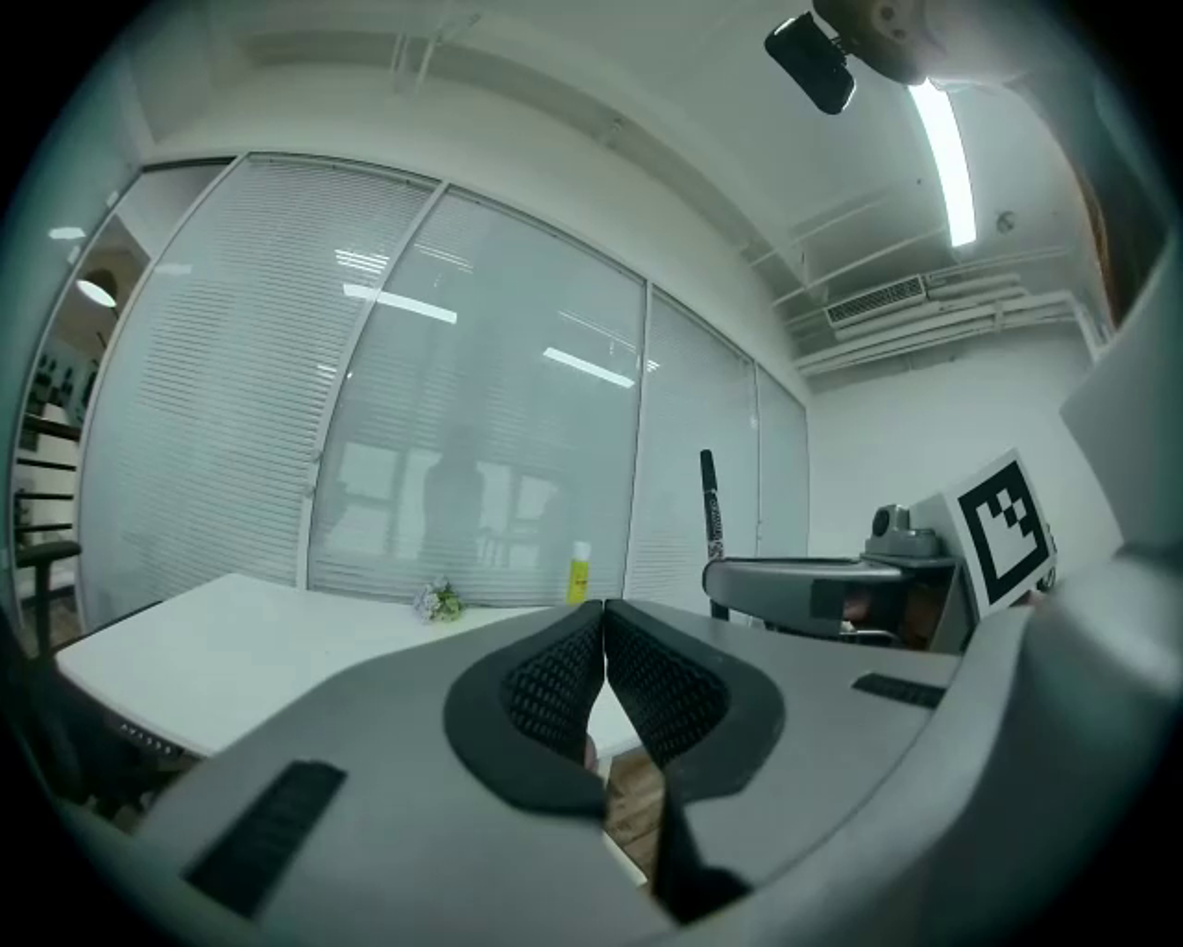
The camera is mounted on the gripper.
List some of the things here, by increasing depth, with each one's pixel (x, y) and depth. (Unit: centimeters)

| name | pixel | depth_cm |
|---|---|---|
| small flower bouquet | [437, 602] | 62.9 |
| yellow bottle | [577, 587] | 83.9 |

